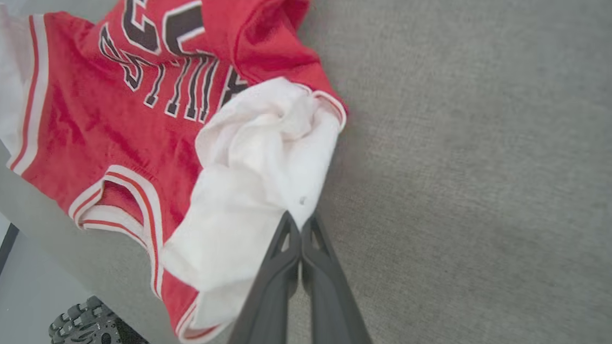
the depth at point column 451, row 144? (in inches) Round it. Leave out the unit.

7

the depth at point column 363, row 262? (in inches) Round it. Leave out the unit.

6

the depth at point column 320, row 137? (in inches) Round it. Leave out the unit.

5

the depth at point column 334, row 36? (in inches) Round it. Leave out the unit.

8

